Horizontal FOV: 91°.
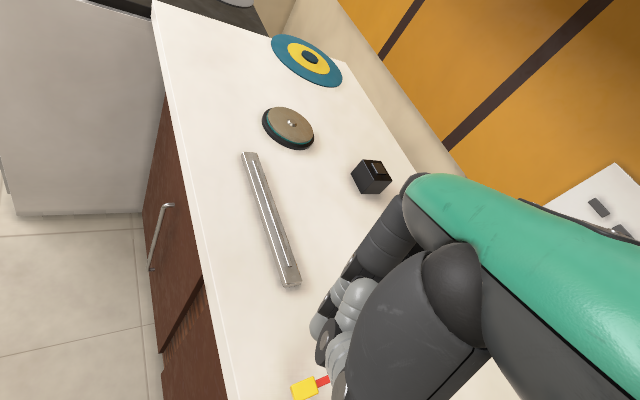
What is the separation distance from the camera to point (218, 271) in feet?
1.407

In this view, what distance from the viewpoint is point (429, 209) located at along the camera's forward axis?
12.0 centimetres

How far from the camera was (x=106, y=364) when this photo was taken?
3.295ft

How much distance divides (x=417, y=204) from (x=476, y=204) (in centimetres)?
3.1

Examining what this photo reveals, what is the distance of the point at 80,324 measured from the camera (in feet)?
3.386

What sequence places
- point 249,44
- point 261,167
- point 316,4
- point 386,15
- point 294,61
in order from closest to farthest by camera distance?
point 261,167 < point 249,44 < point 294,61 < point 386,15 < point 316,4

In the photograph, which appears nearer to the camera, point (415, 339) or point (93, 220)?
point (415, 339)

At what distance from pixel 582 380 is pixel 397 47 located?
1.472 m

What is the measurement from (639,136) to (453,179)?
0.960 metres

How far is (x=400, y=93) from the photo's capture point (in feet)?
4.620

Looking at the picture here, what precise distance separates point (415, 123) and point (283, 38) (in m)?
0.666

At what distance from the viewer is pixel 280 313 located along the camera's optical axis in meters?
0.437

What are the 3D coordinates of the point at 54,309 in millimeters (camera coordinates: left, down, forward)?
(859, 354, 1023)

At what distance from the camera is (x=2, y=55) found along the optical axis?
71.9 centimetres

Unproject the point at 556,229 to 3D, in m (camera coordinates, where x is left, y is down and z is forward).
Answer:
(-0.059, 0.007, 0.078)

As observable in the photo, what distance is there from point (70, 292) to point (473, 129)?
1.476 m

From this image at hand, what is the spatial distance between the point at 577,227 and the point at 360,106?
3.044ft

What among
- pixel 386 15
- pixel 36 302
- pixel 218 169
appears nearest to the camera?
pixel 218 169

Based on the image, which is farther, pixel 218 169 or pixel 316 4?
pixel 316 4

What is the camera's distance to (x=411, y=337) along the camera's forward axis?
0.090 metres

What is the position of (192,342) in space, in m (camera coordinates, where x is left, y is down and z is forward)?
(0.282, 0.315, 0.698)

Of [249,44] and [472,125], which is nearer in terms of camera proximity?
[249,44]

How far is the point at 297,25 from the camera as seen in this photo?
6.804 feet
